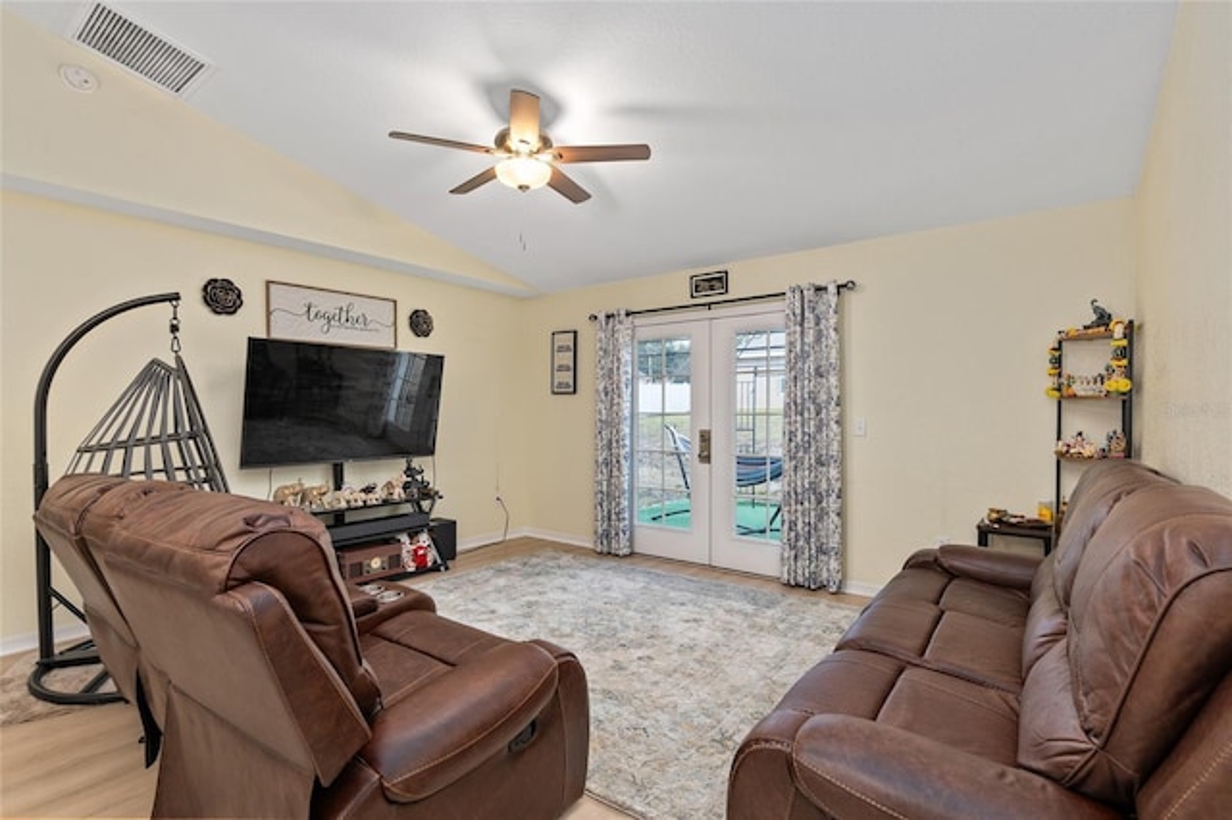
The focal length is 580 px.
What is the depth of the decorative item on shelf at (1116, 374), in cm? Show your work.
Edge pixels: (1118, 358), (1118, 395)
True size: about 19.0 cm
Apparent size = 395 - 358 = 37 px
Distance from the camera = focal length * true size / apparent size = 580 * 19.0 / 37 = 297.8 cm
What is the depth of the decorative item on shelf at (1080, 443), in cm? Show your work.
Edge pixels: (1055, 449), (1100, 449)
True size: about 25.2 cm
Apparent size = 1100 - 1055 = 45 px
Distance from the camera = focal length * true size / apparent size = 580 * 25.2 / 45 = 324.8 cm
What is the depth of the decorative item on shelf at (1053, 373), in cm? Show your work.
Edge pixels: (1056, 340), (1054, 398)
True size: about 33.3 cm
Apparent size = sqrt((1056 - 1054)^2 + (398 - 340)^2) = 58 px
Distance from the camera = focal length * true size / apparent size = 580 * 33.3 / 58 = 333.0 cm
